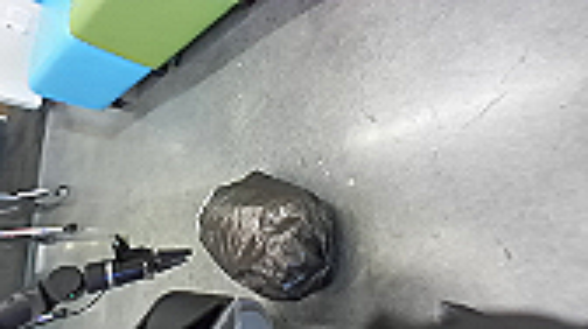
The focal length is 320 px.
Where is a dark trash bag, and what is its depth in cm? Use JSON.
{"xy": [267, 222], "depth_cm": 69.6}
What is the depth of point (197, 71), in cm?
138.7
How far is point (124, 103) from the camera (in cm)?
182.3
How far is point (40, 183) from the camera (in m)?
2.67
